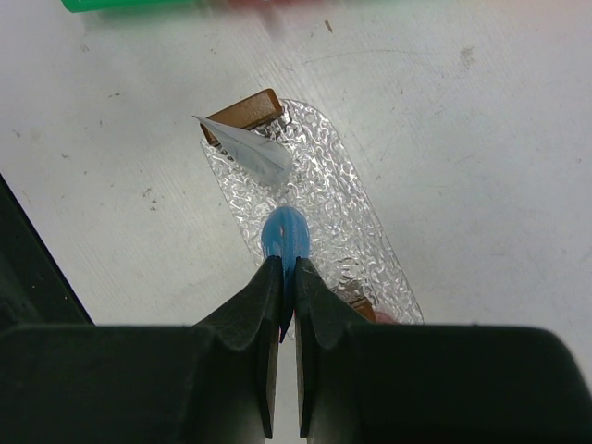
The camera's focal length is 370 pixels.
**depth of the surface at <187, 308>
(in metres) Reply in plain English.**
From where the picture was taken, the surface at <187, 308> is about 0.357m away.

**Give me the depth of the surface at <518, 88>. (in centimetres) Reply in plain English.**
From the viewpoint of this photo, the surface at <518, 88> is 33.0cm away.

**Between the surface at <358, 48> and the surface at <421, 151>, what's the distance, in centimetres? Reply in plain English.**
A straight line from the surface at <358, 48> to the surface at <421, 151> would be 11.1cm long.

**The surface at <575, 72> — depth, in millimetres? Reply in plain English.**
The distance between the lens and the surface at <575, 72> is 327mm.

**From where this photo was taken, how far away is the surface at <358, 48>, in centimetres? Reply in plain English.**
The surface at <358, 48> is at a depth of 33.3cm.

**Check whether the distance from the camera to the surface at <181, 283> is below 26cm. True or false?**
False.

